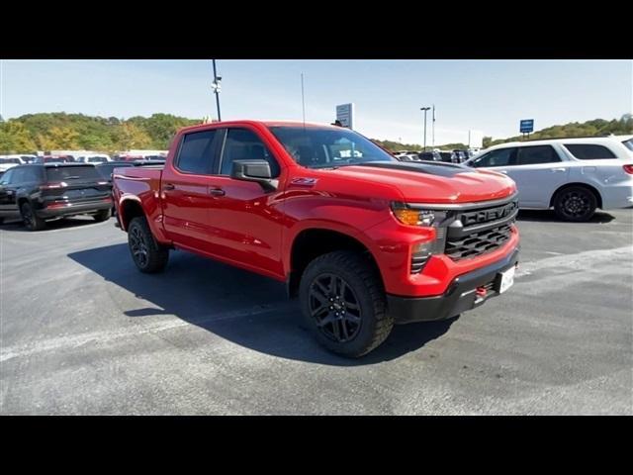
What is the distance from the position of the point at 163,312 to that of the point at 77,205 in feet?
24.8

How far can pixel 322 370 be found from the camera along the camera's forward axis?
9.19ft

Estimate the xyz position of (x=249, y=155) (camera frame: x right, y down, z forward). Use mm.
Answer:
(-654, -800, 3664)

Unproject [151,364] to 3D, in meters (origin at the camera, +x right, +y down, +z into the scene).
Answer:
(-1.31, 1.01, 2.97)

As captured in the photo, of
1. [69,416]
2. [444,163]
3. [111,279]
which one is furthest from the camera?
[111,279]

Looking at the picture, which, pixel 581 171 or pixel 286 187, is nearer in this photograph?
pixel 286 187

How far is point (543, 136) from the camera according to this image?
2269 inches

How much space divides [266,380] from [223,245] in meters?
1.63

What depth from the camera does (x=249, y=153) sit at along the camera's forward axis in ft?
12.0

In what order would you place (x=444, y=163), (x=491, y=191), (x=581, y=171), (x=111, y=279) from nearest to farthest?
(x=491, y=191), (x=444, y=163), (x=111, y=279), (x=581, y=171)

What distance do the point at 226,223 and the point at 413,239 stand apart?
2046 millimetres

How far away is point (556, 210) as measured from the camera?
826 cm

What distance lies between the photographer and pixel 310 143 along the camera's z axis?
3.58 metres

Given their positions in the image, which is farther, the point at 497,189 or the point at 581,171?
the point at 581,171

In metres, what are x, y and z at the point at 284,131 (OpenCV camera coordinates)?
(-0.31, -1.02, 3.60)

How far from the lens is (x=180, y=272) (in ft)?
17.9

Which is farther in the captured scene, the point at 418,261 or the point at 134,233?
the point at 134,233

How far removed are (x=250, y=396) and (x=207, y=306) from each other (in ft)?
6.01

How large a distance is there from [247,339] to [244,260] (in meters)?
0.77

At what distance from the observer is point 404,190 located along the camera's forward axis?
8.13 ft

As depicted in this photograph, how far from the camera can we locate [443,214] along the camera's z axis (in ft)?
8.20

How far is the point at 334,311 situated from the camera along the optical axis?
9.63 ft

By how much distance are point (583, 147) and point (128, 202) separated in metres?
9.02
